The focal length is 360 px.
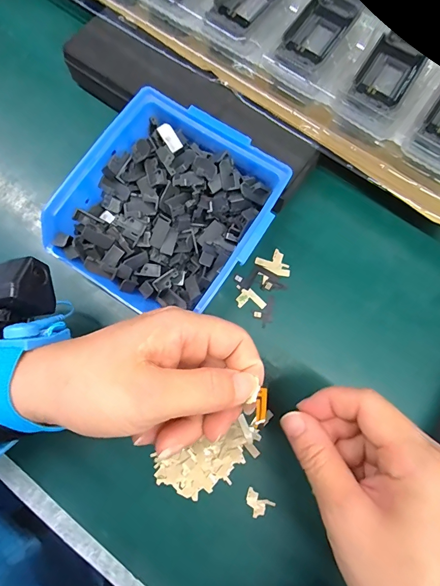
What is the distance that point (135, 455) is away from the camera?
25.7cm

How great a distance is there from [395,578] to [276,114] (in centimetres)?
28.6

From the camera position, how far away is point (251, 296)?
281 mm

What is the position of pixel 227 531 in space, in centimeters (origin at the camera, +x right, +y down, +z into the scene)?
(0.5, 16.6, 25.1)

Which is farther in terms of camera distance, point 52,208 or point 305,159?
point 305,159

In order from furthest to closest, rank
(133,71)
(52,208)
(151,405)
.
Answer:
(133,71), (52,208), (151,405)

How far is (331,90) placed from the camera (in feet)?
0.838

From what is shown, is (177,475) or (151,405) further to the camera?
(177,475)

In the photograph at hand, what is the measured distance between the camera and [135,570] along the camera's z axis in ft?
0.801

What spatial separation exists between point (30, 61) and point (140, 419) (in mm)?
343

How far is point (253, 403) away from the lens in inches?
7.18

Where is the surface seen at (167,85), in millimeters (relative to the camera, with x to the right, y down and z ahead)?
(-43, -171, 290)

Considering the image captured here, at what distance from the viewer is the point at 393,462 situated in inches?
6.48

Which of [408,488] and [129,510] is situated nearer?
[408,488]

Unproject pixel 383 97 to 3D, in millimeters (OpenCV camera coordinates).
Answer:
(118, -141, 256)

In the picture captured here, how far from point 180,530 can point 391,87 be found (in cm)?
35.1

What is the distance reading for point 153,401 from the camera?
154mm

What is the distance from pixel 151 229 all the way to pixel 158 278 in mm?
35

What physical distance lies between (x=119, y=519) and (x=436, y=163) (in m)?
0.330

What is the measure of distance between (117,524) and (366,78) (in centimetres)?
36.3

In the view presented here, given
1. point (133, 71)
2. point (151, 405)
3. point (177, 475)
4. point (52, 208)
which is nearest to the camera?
point (151, 405)

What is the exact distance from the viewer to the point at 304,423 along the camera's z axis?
0.637 ft

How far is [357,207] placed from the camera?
29.0cm
